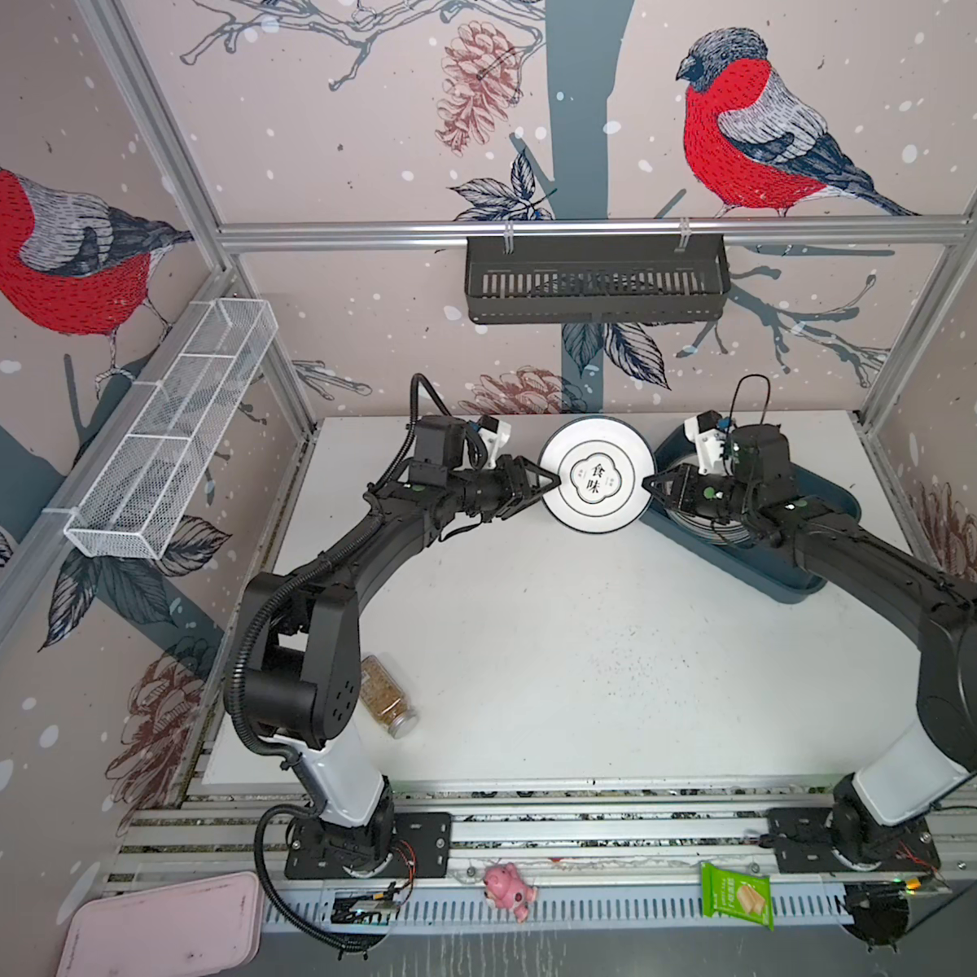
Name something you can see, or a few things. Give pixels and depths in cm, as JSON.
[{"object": "aluminium horizontal frame bar", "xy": [501, 236], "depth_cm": 91.4}, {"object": "spice jar with granules", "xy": [383, 698], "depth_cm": 82.3}, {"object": "black hanging wire basket", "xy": [511, 278], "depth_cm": 95.4}]
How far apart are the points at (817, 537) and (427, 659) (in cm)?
59.2
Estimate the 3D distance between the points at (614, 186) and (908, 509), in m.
0.82
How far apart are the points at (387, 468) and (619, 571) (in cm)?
45.4
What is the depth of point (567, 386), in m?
1.21
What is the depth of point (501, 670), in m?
0.90
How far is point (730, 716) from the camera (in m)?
0.86
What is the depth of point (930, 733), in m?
0.50
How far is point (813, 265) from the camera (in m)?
1.02
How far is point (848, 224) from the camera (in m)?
0.93
